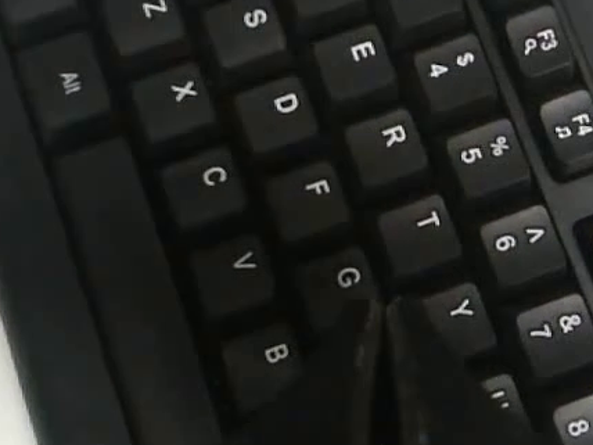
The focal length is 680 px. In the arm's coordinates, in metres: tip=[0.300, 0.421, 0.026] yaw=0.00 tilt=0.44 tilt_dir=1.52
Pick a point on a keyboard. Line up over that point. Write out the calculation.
Keyboard: pixel (280, 99)
Where the gripper would land: (378, 371)
Gap right in the picture ~ -0.021 m
Gap up in the picture ~ 0.054 m
Picture right, in the arm's axes = (cos(yaw), sin(yaw)) = (cos(0.00), sin(0.00)) = (1.000, 0.000)
Picture up, in the arm's axes = (-sin(yaw), cos(yaw)) = (0.000, 1.000)
Move = gap right * picture right + gap up * picture up = -0.021 * (1.000, 0.000) + 0.054 * (0.000, 1.000) = (-0.021, 0.054) m
Goal = tip + move = (0.300, 0.421) + (-0.021, 0.054) = (0.279, 0.475) m
Length of the move = sqrt((-0.021)**2 + 0.054**2) = 0.058 m
Lined up already (within 0.02 m)? 0.058 >= 0.02, so no
